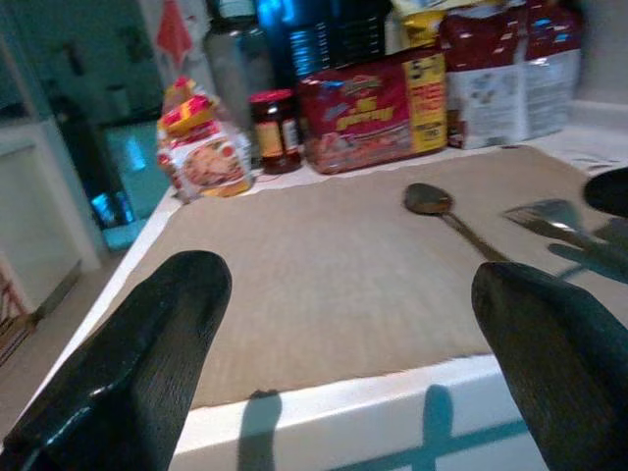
Q1. Is it pixel column 548, row 411 or pixel column 513, row 125 that's closer to the camera?
A1. pixel column 548, row 411

Q2. Quick one: pixel column 306, row 84 nearer the lens than pixel column 294, row 215? Yes or no?
A2. No

Q3. Please estimate how far pixel column 548, row 411 lies from pixel column 310, row 21. Answer in centimeters. Number only.
A3. 65.3

Q4. distance from camera to pixel column 438, row 164 in centimeters? Number only.
A4. 46.9

Q5. Estimate the camera's range to pixel column 310, row 21. Answer in centimeters. Number only.
A5. 61.3

